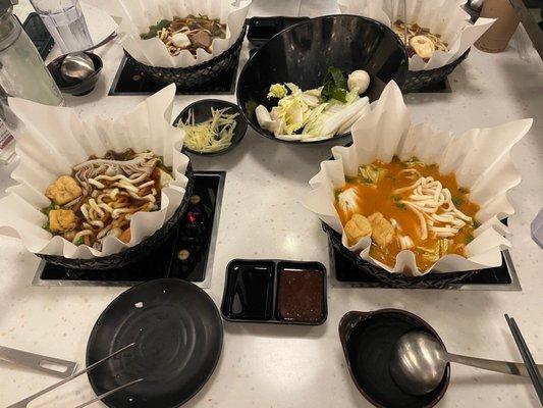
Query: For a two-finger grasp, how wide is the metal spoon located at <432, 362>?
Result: 5.8 centimetres
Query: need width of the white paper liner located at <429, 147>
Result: 24.1 centimetres
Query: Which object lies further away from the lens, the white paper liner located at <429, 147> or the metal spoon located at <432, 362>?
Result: the white paper liner
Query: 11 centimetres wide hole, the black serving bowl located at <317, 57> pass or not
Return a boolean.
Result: false
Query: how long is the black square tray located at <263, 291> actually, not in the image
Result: 13.2 centimetres
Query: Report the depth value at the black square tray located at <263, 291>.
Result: 68.9 centimetres
